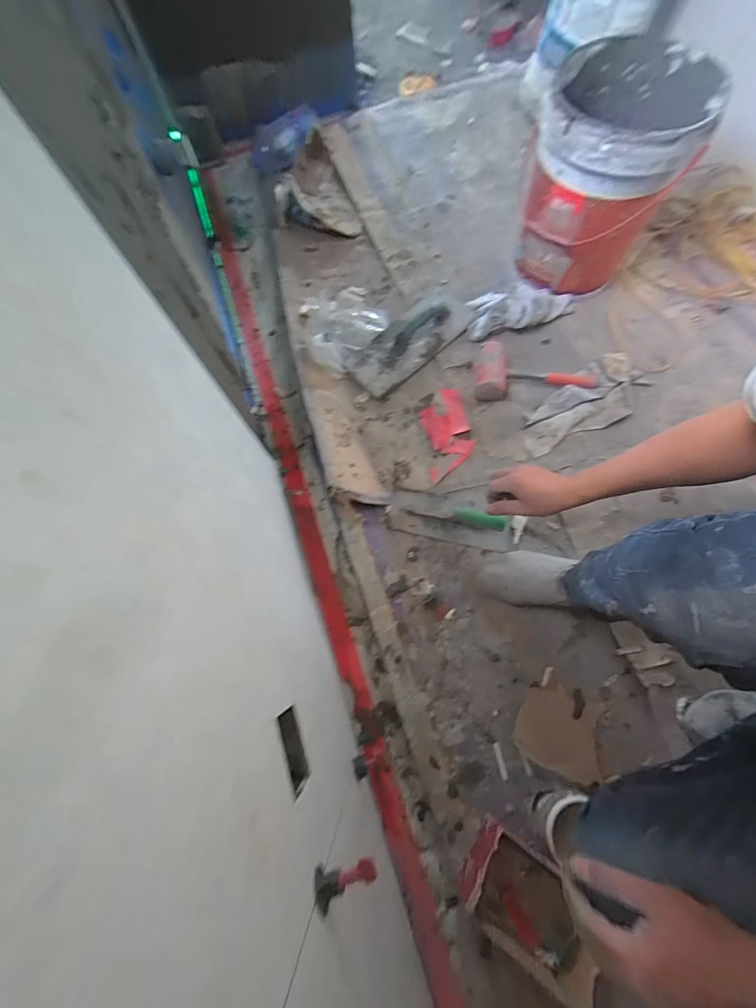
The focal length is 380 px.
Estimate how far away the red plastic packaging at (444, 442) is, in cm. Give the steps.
Opposite edges: (437, 391), (453, 471)
True size ≈ 18.9 cm
Size in the image = √((453 − 437)² + (471 − 391)²) = 82 px
Depth = focal length × true size ÷ size in the image = 380 × 18.9 ÷ 82 = 87.6 cm
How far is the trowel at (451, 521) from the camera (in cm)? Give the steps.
Opposite edges: (389, 504), (510, 531)
True size ≈ 25.9 cm
Size in the image = √((510 − 389)² + (531 − 504)²) = 124 px
Depth = focal length × true size ÷ size in the image = 380 × 25.9 ÷ 124 = 79.4 cm
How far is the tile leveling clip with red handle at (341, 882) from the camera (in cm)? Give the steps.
Opposite edges: (314, 903), (374, 861)
True size ≈ 6.1 cm
Size in the image = √((374 − 314)² + (903 − 861)²) = 73 px
Depth = focal length × true size ÷ size in the image = 380 × 6.1 ÷ 73 = 31.8 cm
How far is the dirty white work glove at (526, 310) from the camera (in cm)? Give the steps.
Opposite edges: (470, 323), (573, 299)
True size ≈ 26.6 cm
Size in the image = √((573 − 470)² + (323 − 299)²) = 106 px
Depth = focal length × true size ÷ size in the image = 380 × 26.6 ÷ 106 = 95.4 cm
